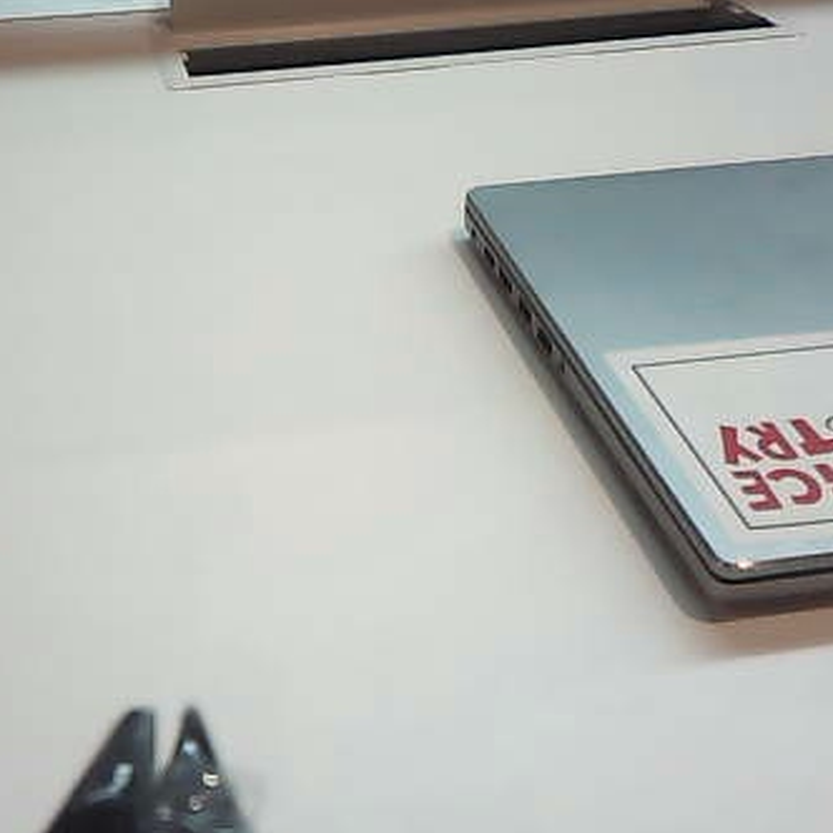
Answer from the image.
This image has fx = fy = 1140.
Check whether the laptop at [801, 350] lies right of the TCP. Yes.
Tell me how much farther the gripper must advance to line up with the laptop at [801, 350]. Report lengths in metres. 0.256 metres.
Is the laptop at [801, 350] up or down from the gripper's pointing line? Down.
